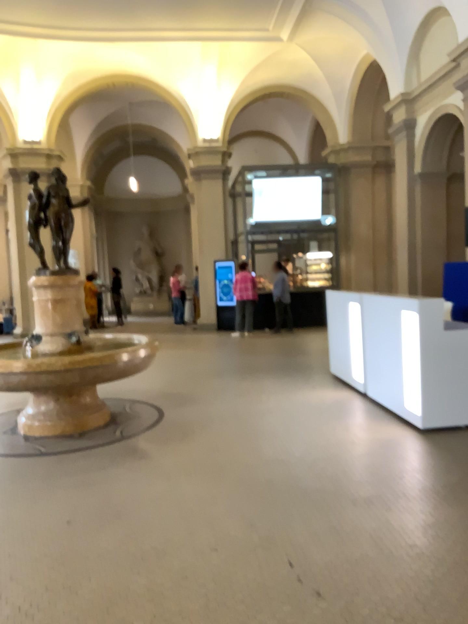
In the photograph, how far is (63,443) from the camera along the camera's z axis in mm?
4535

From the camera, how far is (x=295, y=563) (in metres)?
2.60

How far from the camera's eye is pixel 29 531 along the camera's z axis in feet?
10.00

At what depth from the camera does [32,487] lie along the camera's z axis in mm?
3688

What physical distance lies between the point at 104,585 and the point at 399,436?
2.85 m

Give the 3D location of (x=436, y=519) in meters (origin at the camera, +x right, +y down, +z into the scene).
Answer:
(1.15, 1.19, 3.01)

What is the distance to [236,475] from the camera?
12.4ft

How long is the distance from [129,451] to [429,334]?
2.70 meters

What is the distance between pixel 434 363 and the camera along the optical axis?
4465 mm

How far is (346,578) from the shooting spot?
8.07 feet

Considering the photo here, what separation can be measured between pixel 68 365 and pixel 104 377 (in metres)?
0.36

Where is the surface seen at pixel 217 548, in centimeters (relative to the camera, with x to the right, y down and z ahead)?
(-10, 126, 277)

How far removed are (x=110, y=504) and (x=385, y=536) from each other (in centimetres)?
169

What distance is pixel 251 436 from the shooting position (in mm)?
4637

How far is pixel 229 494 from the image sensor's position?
344 centimetres

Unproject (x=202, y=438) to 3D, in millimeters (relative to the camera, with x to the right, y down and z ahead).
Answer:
(-287, 1131, 4625)
